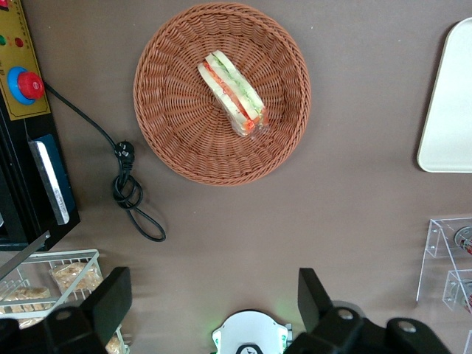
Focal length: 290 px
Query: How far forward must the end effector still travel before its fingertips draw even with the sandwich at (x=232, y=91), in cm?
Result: 29.3
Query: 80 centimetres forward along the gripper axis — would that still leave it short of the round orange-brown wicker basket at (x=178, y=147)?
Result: no
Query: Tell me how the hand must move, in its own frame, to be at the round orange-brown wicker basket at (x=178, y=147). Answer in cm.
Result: left 9.7, then up 5.1, then forward 38.1
